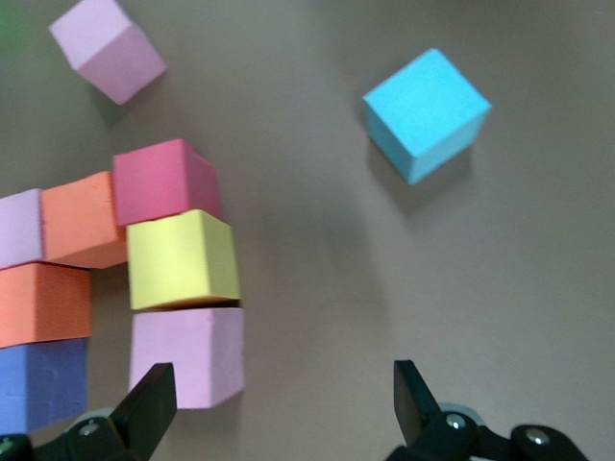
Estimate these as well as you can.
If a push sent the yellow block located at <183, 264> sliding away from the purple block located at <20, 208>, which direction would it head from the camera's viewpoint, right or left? right
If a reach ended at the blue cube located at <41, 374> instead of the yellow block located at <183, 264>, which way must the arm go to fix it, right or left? right
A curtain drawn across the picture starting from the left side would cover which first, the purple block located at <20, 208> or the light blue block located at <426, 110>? the purple block
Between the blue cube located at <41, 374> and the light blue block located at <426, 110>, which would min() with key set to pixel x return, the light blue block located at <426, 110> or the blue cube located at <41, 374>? the blue cube
